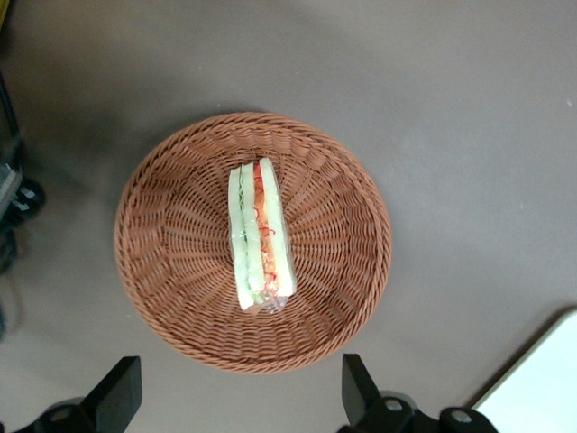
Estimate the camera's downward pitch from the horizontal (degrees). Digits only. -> 76
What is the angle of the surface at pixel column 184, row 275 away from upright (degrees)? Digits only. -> 85
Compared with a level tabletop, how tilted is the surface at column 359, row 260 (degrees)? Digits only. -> 64
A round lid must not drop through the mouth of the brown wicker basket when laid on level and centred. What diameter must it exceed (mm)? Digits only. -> 272
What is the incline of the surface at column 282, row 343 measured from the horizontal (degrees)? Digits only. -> 58
